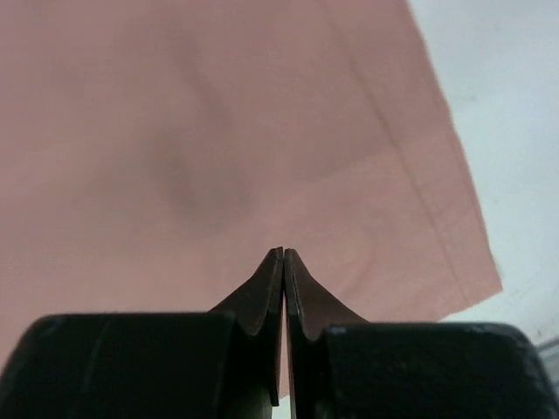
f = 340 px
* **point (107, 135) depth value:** 0.155 m
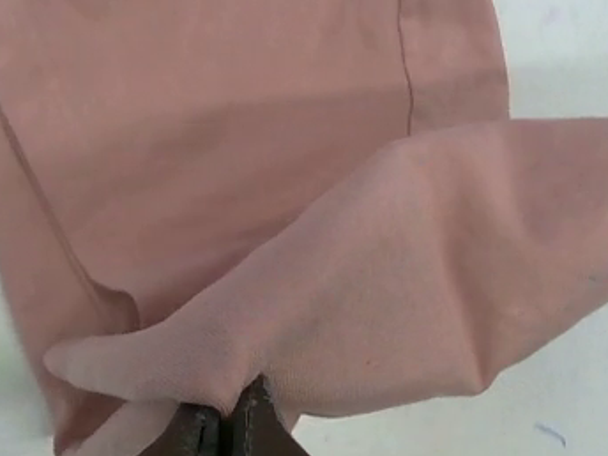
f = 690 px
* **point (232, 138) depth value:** 0.303 m
